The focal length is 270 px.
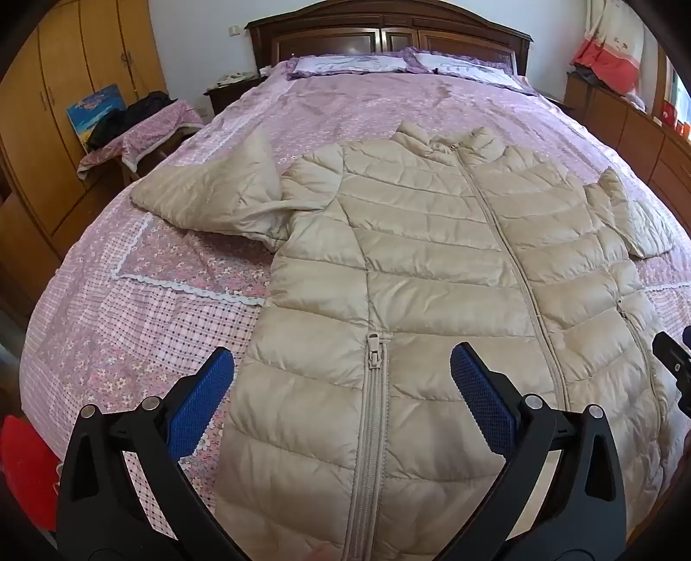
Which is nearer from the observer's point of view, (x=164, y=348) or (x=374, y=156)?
(x=164, y=348)

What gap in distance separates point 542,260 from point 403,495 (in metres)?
0.223

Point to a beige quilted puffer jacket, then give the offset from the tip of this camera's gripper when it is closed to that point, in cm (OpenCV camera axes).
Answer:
[432, 267], offset (7.0, -4.2, 6.6)

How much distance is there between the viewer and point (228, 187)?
223mm

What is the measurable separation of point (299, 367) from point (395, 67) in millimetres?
1457

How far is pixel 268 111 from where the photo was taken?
0.668m

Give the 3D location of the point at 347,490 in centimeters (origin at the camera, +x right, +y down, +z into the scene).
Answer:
(0.2, 10.6, 10.0)

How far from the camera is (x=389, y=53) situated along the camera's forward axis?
1206 mm

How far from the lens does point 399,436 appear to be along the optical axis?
0.118 meters

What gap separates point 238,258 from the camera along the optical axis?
9.36 inches

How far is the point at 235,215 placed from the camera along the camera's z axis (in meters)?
0.206

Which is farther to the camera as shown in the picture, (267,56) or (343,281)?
(267,56)

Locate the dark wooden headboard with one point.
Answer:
(388, 30)

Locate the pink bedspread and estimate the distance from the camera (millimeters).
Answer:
(143,311), 206 millimeters

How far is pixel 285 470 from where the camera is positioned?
10.6cm

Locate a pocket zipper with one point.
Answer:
(373, 349)

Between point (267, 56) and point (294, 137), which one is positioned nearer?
point (294, 137)

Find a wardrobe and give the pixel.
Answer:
(52, 86)

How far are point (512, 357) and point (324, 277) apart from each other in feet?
0.479

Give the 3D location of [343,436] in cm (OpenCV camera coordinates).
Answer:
(0.0, 8.3, 11.9)

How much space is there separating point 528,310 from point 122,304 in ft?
1.283

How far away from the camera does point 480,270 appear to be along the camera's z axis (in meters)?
0.194
